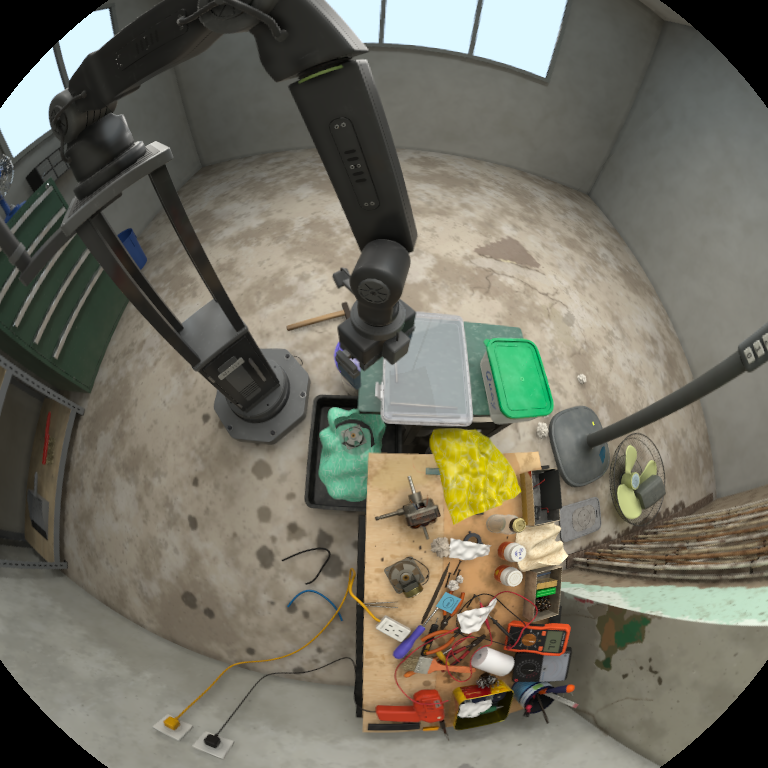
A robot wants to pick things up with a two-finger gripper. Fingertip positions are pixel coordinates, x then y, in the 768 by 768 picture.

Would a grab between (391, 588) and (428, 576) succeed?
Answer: Yes

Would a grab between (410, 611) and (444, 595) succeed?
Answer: No

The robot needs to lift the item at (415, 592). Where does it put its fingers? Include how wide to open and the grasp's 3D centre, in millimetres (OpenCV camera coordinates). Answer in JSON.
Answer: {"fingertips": [[399, 595], [425, 581]], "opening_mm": 63, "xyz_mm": [60, 431, 492]}

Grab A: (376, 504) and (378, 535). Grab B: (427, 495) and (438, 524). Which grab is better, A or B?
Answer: B

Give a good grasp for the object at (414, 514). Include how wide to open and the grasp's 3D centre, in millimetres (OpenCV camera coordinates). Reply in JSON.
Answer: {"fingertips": [[402, 504], [420, 530]], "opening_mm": 69, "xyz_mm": [59, 282, 556]}

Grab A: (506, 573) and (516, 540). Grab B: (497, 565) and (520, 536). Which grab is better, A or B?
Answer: B

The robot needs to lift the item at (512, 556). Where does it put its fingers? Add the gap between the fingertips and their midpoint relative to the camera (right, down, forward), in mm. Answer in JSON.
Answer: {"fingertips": [[506, 564], [515, 539]], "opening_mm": 64, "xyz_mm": [290, 383, 528]}

